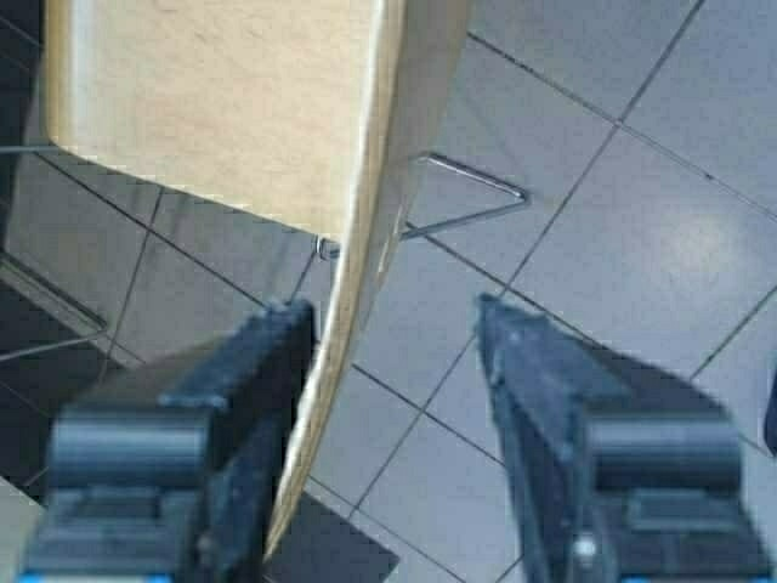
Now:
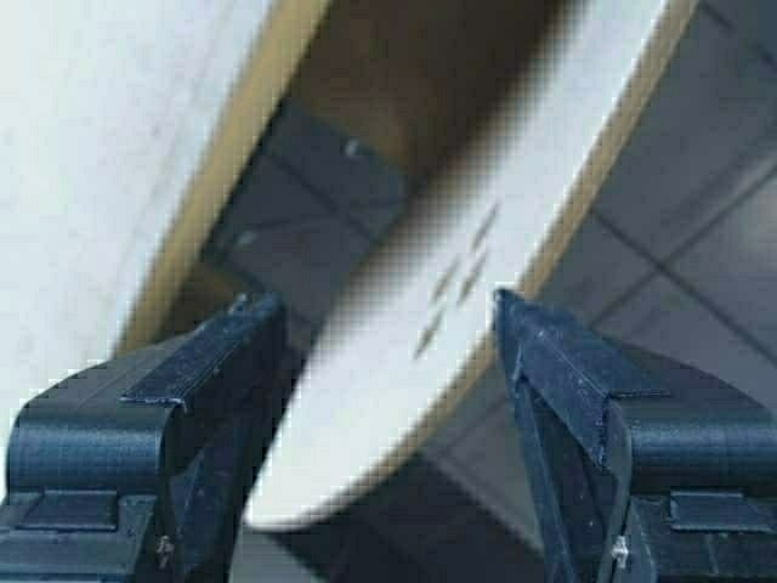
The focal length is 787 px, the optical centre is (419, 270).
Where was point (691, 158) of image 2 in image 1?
[582, 207]
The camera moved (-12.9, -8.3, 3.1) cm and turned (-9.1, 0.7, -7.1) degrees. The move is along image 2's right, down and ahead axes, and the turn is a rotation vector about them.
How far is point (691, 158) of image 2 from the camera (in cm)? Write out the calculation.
Same point in image 1: (582, 207)
Lens distortion: small
With the camera's turn undone = (582, 207) rotated by (9.1, -0.7, 7.1) degrees = (590, 100)
Disparity in x = 590 - 691 = -101 px
Pixels from centre = 590 - 419 = 171 px
Depth = (focal length * move right - pixels from centre * move ahead) / disparity = (787 * (-12.9) - 171 * 3.1) / (-101) = (-10152.3 - 530.1) / (-101) = -10682.4 / (-101) = 105.8 cm
